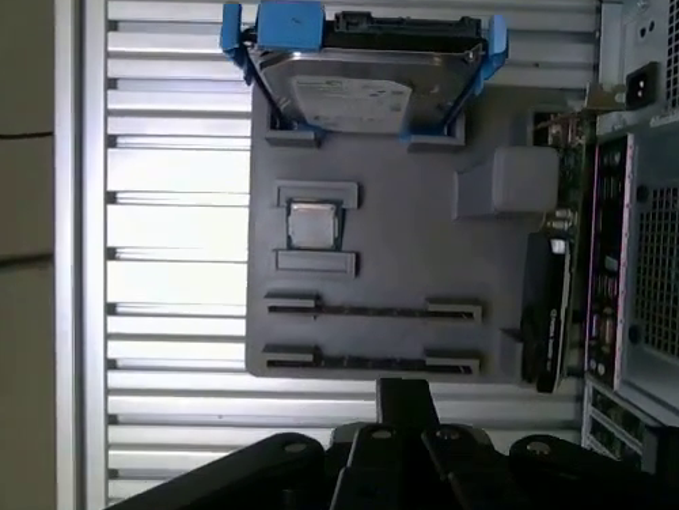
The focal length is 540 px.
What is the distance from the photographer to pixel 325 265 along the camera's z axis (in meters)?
0.363

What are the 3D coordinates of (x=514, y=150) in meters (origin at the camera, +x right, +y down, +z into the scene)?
(0.076, -0.046, 0.230)

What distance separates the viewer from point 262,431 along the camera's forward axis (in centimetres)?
38.8

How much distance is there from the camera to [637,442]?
11.62 inches

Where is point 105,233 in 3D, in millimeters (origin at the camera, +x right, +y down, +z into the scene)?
(-164, -15, 383)

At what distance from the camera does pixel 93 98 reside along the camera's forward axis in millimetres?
378

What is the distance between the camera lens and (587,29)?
0.363 m

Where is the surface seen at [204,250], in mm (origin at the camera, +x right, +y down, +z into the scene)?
(-94, -3, 381)

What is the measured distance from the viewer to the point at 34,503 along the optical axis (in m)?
1.237

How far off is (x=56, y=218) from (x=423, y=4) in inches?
11.61

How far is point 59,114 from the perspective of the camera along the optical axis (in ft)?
1.236

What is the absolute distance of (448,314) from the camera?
35.8 centimetres

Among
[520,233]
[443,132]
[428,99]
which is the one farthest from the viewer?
[520,233]

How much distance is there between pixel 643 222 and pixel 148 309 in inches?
12.81

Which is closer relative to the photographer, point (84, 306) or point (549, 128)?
point (549, 128)

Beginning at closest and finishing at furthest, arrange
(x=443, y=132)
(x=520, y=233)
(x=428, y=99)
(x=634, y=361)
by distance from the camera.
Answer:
(x=428, y=99) → (x=634, y=361) → (x=443, y=132) → (x=520, y=233)

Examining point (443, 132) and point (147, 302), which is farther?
point (147, 302)

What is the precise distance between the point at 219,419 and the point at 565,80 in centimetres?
34.2

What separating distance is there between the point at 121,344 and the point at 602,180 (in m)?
0.350

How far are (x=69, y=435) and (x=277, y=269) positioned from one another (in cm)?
19.1

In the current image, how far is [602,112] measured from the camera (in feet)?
0.825

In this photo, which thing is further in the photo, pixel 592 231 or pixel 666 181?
pixel 592 231

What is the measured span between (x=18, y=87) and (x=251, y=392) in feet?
3.629
